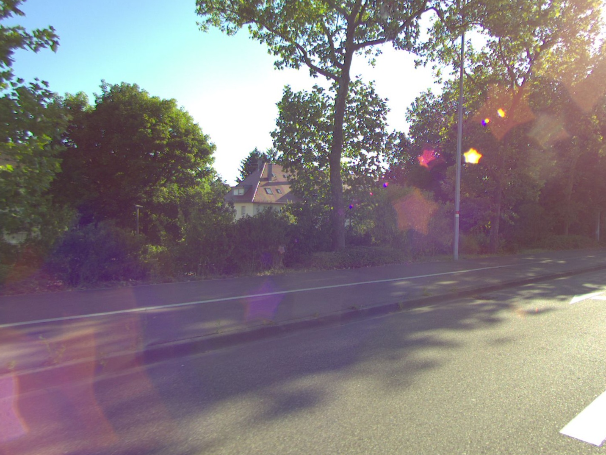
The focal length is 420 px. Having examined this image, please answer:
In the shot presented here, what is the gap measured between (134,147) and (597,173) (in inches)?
1192

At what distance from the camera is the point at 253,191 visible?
63252 mm

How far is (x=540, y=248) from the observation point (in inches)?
822

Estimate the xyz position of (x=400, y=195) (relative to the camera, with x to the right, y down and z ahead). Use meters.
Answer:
(3.62, -1.14, 15.50)

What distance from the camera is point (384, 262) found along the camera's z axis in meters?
13.0

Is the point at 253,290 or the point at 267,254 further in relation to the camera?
the point at 267,254

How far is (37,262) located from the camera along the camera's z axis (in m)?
8.65

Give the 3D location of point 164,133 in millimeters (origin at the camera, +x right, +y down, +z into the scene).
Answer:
(-9301, -6062, 28451)

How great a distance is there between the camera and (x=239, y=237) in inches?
441

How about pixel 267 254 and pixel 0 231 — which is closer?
pixel 0 231

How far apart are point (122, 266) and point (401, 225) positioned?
9398 millimetres

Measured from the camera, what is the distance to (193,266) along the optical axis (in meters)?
10.6

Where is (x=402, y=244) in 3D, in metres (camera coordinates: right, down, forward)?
(3.65, 0.57, 15.28)

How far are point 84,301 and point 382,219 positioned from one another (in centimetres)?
1144

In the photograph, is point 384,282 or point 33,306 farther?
point 384,282

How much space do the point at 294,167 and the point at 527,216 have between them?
17.1 metres

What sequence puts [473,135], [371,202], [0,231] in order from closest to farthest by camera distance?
1. [0,231]
2. [371,202]
3. [473,135]

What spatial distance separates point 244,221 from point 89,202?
20366 mm

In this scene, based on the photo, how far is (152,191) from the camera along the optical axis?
2870cm

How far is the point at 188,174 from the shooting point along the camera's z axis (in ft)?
105

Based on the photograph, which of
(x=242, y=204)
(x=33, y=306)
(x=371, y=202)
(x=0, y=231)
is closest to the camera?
(x=33, y=306)

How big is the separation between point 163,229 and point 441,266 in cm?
795

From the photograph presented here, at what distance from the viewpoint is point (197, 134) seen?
3029cm
